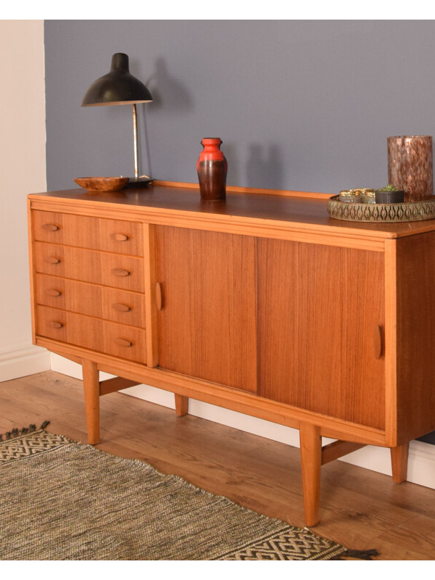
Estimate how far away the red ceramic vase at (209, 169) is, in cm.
245.5
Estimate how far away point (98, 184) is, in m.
2.752
